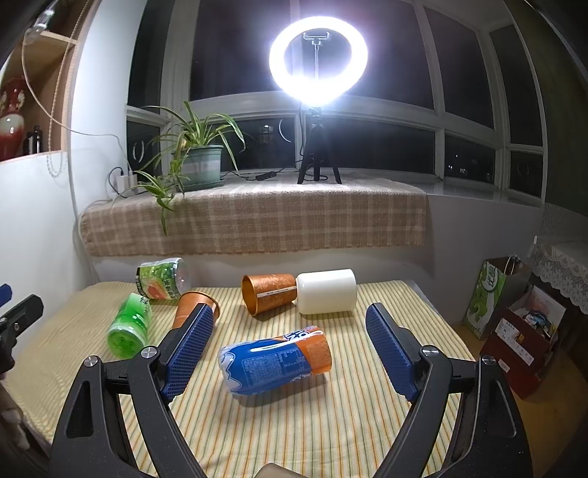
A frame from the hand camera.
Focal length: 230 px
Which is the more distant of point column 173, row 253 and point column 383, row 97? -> It's point column 383, row 97.
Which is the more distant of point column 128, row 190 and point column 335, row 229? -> It's point column 128, row 190.
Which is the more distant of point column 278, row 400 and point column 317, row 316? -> It's point column 317, row 316.
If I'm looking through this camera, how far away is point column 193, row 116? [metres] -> I'd say 0.50 meters.
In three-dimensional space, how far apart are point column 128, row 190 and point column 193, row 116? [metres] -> About 0.34 meters, straight-line.
